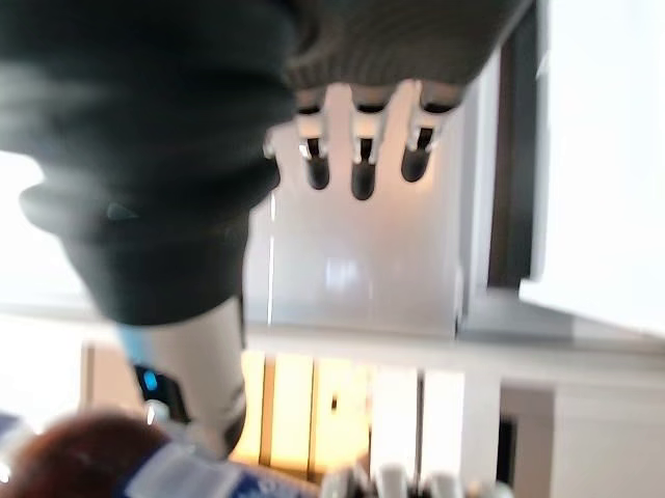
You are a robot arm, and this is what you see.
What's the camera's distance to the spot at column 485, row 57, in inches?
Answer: 2.8
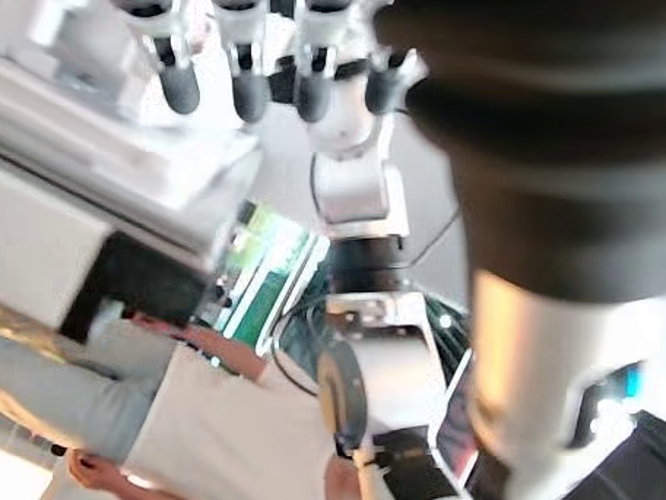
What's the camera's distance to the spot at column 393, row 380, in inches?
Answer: 13.7
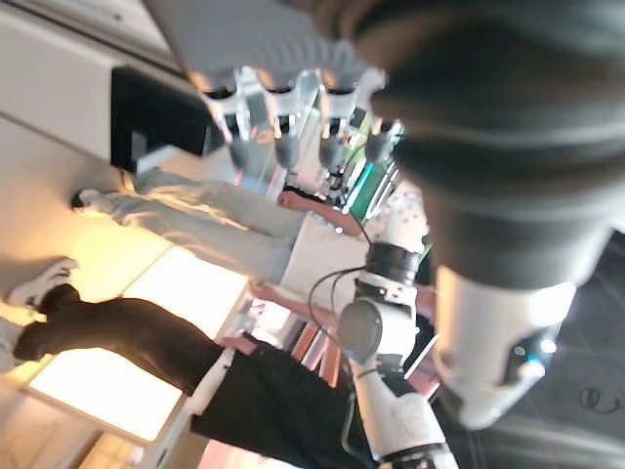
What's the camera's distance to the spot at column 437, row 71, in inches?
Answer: 1.9
